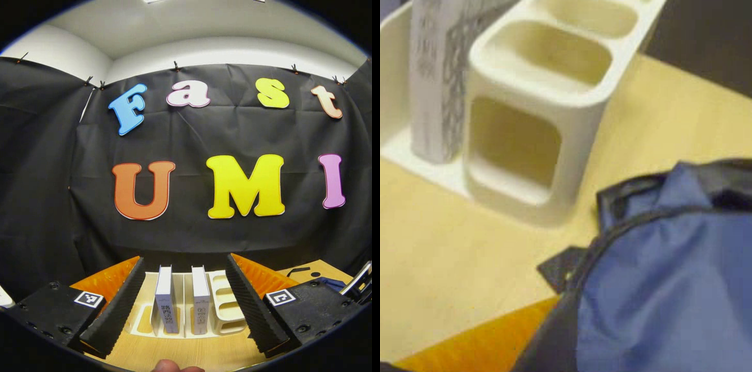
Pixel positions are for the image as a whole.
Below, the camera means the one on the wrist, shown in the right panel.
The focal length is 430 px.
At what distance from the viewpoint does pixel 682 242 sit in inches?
12.60

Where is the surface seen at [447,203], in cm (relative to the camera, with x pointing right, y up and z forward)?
(-11.1, -1.9, 38.6)

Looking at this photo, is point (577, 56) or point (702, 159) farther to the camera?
point (702, 159)

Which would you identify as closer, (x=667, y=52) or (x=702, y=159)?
(x=702, y=159)

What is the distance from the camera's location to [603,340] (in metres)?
0.264

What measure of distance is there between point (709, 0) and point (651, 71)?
0.166 m

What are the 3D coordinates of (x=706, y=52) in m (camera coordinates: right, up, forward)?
(0.228, 0.256, 0.651)

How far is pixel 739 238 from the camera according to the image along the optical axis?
1.056 feet

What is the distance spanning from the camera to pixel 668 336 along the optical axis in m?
0.259

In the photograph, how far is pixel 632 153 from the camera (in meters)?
0.486

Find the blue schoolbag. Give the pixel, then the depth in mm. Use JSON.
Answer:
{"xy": [746, 306], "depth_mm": 275}

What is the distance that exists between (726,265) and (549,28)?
10.04 inches

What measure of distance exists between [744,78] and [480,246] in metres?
0.537

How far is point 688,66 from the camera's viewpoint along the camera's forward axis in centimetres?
68.7

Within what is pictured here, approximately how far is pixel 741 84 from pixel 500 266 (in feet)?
1.768

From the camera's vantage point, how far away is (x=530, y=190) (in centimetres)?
36.2

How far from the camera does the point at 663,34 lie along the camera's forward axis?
0.670 m

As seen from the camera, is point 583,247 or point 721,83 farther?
point 721,83
